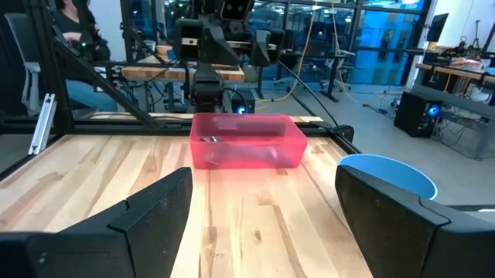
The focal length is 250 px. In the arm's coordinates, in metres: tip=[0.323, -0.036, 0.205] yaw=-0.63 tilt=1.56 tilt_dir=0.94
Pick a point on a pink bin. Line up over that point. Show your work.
Pink bin: pixel (241, 145)
Where the gripper would land: below the picture
Gap right in the picture ≈ -0.018 m
Gap up in the picture ≈ 0.381 m
Picture right, in the arm's axes = (cos(yaw), sin(yaw)) = (cos(-0.63), sin(-0.63)) = (0.808, -0.589)
Picture up, in the arm's axes = (-sin(yaw), cos(yaw)) = (0.589, 0.808)
Move = gap right × picture right + gap up × picture up = -0.018 × (0.808, -0.589) + 0.381 × (0.589, 0.808) = (0.210, 0.318) m
New position = tip + move = (0.323, -0.036) + (0.210, 0.318) = (0.533, 0.282) m
Length of the move = √(0.210² + 0.318²) = 0.381 m
Lined up already (within 0.02 m)? 0.381 ≥ 0.02, so no
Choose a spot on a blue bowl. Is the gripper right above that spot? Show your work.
Blue bowl: pixel (390, 170)
Where the gripper would land: below the picture
Gap right in the picture ≈ 0.261 m
Gap up in the picture ≈ 0.316 m
Picture right, in the arm's axes = (cos(yaw), sin(yaw)) = (cos(-0.63), sin(-0.63)) = (0.808, -0.589)
Picture up, in the arm's axes = (-sin(yaw), cos(yaw)) = (0.589, 0.808)
Move = gap right × picture right + gap up × picture up = 0.261 × (0.808, -0.589) + 0.316 × (0.589, 0.808) = (0.397, 0.102) m
New position = tip + move = (0.323, -0.036) + (0.397, 0.102) = (0.720, 0.066) m
Length of the move = √(0.397² + 0.102²) = 0.410 m
Lined up (within 0.02 m)? 0.410 ≥ 0.02, so no
